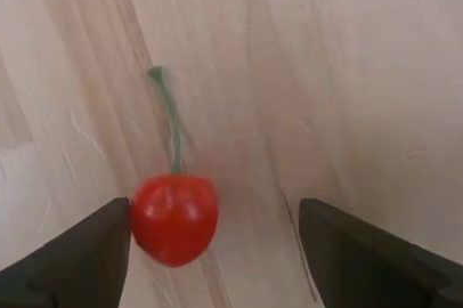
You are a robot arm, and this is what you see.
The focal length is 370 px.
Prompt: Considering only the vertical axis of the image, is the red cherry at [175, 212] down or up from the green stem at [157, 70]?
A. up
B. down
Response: B

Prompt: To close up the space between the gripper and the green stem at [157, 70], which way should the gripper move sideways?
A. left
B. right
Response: A

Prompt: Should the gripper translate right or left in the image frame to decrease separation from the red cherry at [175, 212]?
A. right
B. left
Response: B

